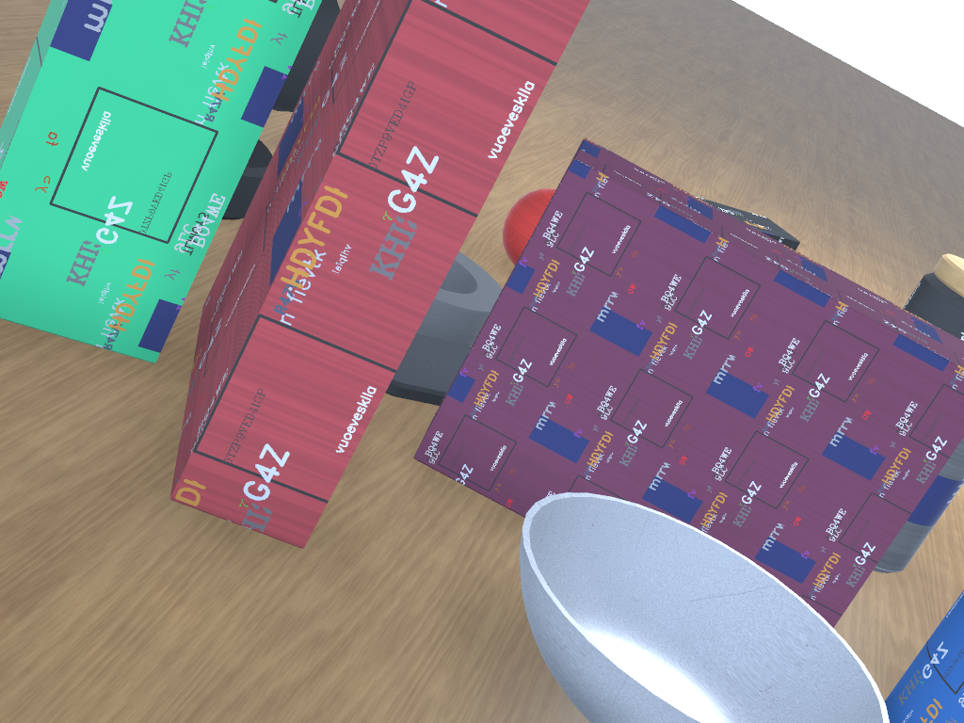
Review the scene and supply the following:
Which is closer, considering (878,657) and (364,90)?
(364,90)

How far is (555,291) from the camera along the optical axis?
685 millimetres

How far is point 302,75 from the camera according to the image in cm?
86.9

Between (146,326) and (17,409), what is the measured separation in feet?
0.304

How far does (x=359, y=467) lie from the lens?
0.685 metres

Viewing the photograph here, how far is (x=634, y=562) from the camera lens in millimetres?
666

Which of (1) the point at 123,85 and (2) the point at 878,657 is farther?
(2) the point at 878,657

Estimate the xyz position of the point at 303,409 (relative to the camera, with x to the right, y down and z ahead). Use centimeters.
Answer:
(-6.7, 1.8, 57.2)

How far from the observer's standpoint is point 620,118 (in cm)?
188.0

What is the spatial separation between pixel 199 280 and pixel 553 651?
32.2cm

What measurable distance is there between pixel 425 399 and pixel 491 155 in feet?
0.865

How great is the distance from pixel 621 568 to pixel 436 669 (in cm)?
12.6

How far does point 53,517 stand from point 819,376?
33.8cm

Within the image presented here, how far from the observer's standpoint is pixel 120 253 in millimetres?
647

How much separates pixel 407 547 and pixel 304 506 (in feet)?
0.218

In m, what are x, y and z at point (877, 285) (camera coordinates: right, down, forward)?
(0.445, -0.085, 1.710)

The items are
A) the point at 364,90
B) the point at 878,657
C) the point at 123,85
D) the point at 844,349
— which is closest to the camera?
the point at 364,90

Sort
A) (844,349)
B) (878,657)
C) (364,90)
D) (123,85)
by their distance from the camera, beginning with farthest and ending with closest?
(878,657), (844,349), (123,85), (364,90)

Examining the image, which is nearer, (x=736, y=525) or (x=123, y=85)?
(x=123, y=85)

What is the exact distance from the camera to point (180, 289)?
0.663 meters

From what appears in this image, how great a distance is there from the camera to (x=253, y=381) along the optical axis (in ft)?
1.855

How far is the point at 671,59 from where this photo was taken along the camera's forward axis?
270.6 cm

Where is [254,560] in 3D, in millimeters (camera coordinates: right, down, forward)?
(-86, 75, 573)
